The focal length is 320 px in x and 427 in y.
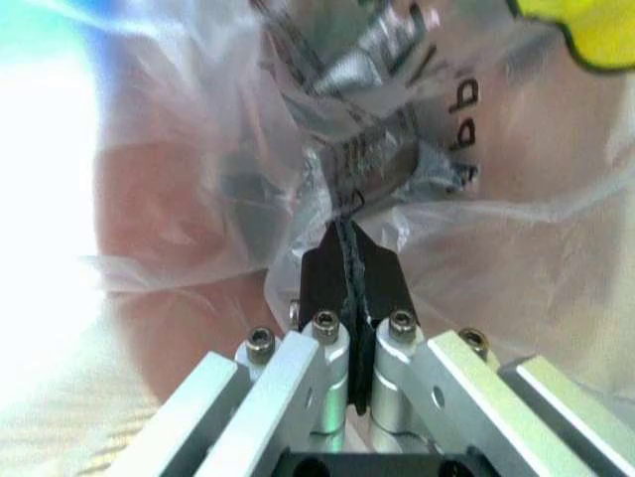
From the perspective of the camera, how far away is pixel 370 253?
0.121m
